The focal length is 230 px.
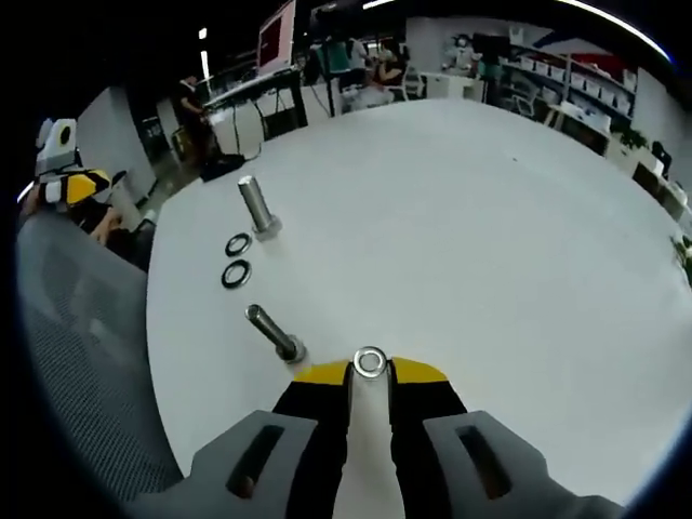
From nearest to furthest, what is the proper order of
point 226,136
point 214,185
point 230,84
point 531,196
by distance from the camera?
1. point 531,196
2. point 214,185
3. point 226,136
4. point 230,84

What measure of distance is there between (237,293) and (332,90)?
2223mm

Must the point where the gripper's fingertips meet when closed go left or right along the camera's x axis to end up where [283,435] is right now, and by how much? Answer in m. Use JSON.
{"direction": "left", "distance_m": 0.033}

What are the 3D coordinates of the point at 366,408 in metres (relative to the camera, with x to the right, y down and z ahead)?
(0.003, 0.092, 0.118)

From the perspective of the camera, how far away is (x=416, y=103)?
2.186 feet

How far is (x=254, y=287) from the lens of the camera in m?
0.190

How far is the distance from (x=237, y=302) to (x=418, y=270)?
161 millimetres

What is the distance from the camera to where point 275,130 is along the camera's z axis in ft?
5.651

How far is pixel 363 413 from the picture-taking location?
116 mm

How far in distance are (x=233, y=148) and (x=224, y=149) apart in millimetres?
81

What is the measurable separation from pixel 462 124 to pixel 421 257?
0.476 meters

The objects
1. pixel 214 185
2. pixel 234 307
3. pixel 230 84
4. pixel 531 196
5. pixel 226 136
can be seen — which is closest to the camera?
pixel 234 307

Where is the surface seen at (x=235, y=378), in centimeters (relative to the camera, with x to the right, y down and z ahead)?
(-9.4, 9.0, 13.4)

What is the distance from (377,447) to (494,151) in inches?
18.21

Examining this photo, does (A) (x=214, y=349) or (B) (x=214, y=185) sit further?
(B) (x=214, y=185)

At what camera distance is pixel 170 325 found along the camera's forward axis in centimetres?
16.6

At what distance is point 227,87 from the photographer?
9.147 feet

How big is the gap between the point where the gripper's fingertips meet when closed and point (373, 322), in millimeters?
32

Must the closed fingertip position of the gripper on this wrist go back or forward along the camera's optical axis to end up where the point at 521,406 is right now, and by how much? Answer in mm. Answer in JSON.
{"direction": "back", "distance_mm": 29}

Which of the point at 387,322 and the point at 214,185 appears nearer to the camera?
the point at 387,322

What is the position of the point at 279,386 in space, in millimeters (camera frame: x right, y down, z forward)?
(-56, 87, 131)

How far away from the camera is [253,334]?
6.24 inches

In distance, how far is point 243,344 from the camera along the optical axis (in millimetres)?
153

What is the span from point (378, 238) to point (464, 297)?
0.313 ft

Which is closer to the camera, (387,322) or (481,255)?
(387,322)

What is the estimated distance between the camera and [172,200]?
0.383m

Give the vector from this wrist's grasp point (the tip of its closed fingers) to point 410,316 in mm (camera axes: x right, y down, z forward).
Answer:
(24, -14, 31)
